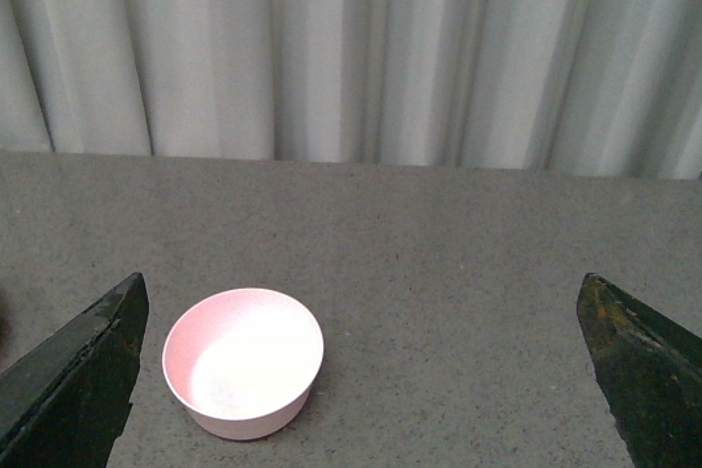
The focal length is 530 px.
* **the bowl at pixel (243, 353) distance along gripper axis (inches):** 9.0
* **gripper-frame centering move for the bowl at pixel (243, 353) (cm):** 6.4 to the left; 28.7 down
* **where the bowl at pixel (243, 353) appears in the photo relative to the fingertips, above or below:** below
